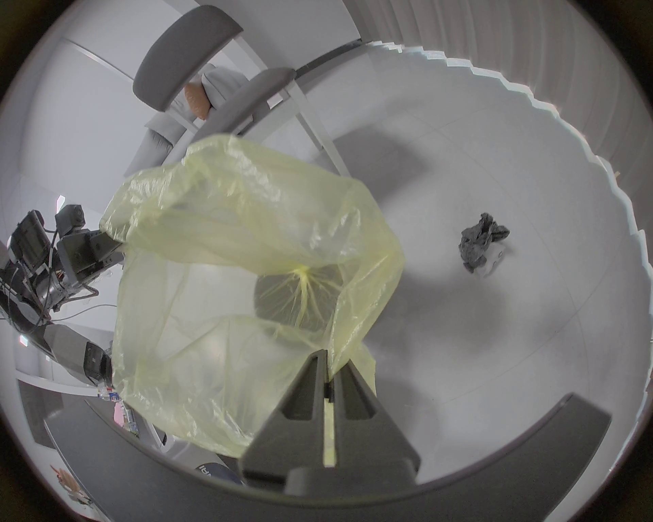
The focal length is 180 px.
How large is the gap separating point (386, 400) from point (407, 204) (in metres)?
0.579

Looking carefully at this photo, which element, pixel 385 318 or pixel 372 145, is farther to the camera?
pixel 372 145

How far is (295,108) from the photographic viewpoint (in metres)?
0.299

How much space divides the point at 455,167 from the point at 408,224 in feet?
0.903

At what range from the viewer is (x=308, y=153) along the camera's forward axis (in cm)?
79.5

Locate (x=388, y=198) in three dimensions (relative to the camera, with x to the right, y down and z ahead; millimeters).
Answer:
(205, -208, 545)

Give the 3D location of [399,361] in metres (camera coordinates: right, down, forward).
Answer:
(0.193, 0.264, 0.408)

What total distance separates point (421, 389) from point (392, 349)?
13.6 cm

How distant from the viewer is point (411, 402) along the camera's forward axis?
1.178 ft

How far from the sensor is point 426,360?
0.379 m

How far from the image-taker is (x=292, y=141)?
898 millimetres

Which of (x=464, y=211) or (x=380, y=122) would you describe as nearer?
(x=464, y=211)

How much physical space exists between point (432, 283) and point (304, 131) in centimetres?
101.8

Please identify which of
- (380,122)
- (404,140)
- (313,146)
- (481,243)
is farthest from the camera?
(313,146)

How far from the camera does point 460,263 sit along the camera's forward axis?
402 mm

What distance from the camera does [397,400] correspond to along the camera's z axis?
0.377 meters

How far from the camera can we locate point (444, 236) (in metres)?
0.439

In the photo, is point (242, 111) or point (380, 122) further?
point (380, 122)

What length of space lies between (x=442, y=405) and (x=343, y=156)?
0.922 meters

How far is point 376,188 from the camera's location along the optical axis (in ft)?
1.888

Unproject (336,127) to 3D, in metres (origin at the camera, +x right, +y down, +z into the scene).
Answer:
(0.050, -0.685, 0.768)

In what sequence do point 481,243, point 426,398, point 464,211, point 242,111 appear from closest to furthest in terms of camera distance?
point 242,111
point 481,243
point 426,398
point 464,211

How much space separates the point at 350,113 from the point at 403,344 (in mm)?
1061
